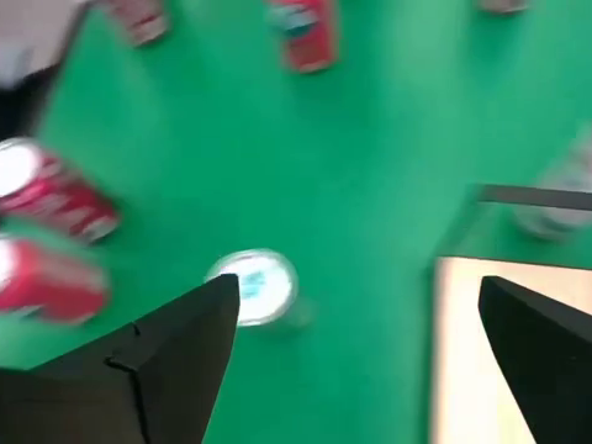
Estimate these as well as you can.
the red can located at (21, 183) separation from fingertips	33cm
